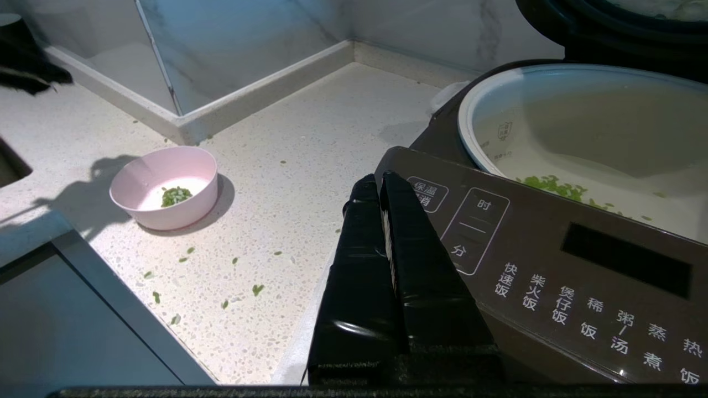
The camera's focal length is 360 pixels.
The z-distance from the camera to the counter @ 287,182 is 0.48 metres.
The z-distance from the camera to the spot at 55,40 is 0.69 metres.
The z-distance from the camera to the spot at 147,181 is 0.46 metres.
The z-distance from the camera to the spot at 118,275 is 0.38 metres.
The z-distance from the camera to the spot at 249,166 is 0.51 metres.
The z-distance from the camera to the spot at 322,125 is 0.58 metres.
